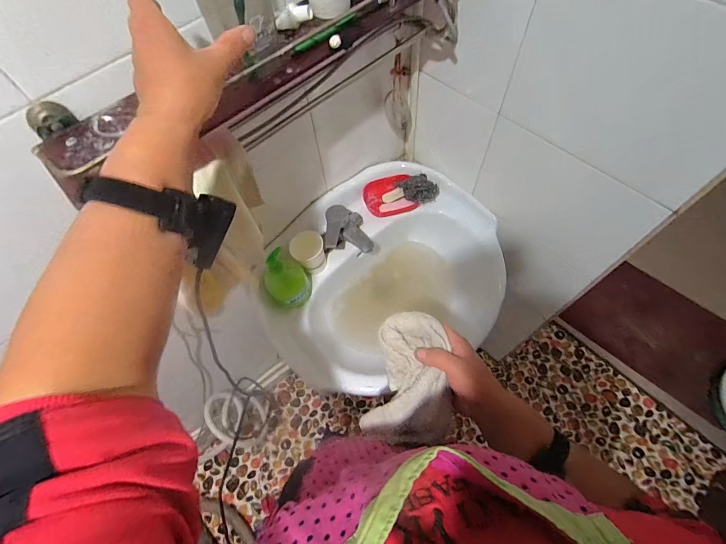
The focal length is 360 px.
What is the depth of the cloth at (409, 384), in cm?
44.1
